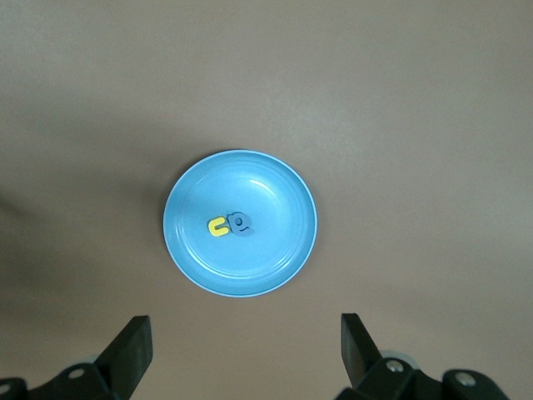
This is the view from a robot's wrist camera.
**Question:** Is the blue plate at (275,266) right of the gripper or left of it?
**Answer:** right

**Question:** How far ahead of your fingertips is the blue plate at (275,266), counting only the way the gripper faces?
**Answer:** 27.5 cm

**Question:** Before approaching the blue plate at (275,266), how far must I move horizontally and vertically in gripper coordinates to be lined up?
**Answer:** 2.3 cm to the right / 6.2 cm down

